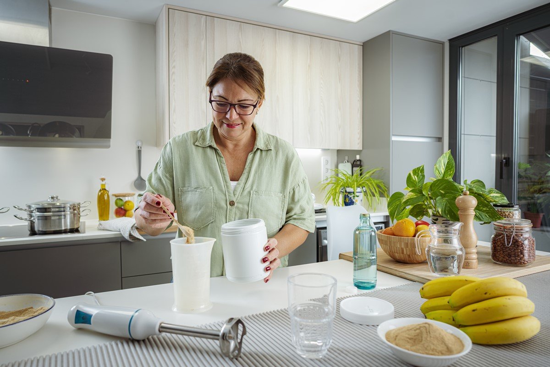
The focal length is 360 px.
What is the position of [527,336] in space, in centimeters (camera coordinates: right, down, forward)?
(53, 32, 76)

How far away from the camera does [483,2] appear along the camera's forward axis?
2668mm

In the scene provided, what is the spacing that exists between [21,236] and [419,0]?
3019 mm

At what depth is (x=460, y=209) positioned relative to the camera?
4.30 ft

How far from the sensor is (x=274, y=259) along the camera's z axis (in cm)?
106

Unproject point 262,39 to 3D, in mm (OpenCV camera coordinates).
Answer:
(-99, -1179, 2971)

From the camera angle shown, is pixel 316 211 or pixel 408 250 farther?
pixel 316 211

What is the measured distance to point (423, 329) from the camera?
0.71 m

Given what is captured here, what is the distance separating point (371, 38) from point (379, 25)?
33 centimetres

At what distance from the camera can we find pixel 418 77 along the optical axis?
338 centimetres

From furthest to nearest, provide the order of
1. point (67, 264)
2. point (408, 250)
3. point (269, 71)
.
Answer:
point (269, 71) > point (67, 264) > point (408, 250)

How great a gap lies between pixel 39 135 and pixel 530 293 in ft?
8.70

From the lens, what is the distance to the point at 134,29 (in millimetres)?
2867

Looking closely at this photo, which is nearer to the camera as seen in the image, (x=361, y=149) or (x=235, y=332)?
(x=235, y=332)

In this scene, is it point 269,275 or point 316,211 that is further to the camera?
point 316,211

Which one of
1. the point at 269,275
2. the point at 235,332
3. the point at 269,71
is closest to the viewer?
the point at 235,332

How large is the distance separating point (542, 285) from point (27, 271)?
7.98ft

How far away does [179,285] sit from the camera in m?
0.92

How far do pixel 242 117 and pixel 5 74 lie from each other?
173 centimetres

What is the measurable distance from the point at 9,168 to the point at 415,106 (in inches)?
131

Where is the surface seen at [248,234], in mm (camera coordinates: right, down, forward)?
(-68, 131, 941)

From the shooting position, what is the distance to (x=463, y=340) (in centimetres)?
69

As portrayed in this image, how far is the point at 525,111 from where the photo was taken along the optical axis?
9.55 feet
